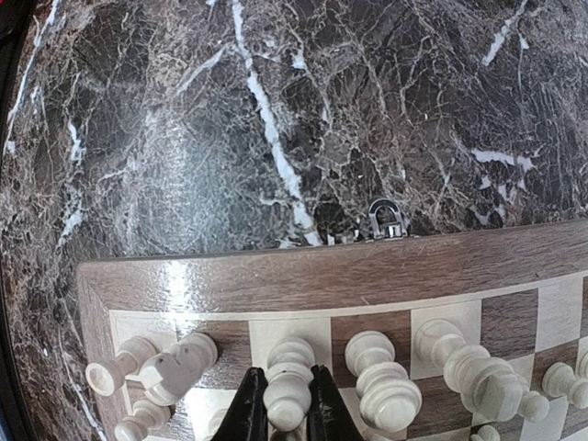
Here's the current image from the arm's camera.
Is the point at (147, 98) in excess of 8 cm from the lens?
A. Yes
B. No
A.
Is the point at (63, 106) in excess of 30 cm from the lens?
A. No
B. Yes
A.
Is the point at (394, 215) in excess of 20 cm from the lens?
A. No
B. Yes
A.
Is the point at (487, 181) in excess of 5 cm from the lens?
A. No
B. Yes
B.
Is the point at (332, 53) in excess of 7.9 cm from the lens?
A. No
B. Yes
B.
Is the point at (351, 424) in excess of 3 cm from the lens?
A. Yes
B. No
A.
